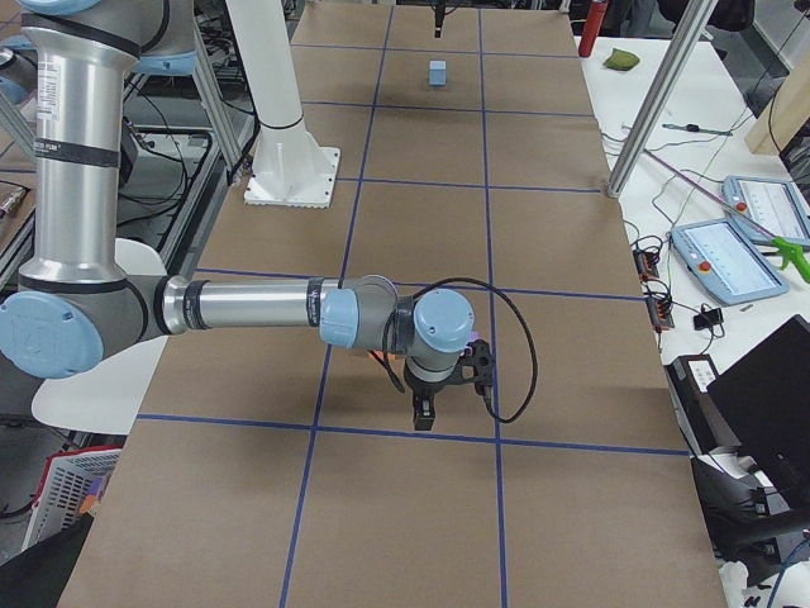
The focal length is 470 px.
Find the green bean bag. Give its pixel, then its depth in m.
(620, 60), 2.036 m
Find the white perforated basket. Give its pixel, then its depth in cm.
(68, 475), 164.2 cm
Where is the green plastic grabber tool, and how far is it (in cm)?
(789, 250), 132.8 cm
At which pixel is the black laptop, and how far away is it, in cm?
(763, 398), 86.7 cm
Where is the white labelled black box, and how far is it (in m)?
(690, 379), 1.133 m
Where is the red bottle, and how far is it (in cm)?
(594, 20), 196.7 cm
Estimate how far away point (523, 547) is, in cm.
88.9
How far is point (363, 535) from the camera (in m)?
0.901
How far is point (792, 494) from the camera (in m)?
0.870
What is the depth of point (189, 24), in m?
0.671
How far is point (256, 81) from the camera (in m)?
1.163
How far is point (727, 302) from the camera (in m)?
1.306
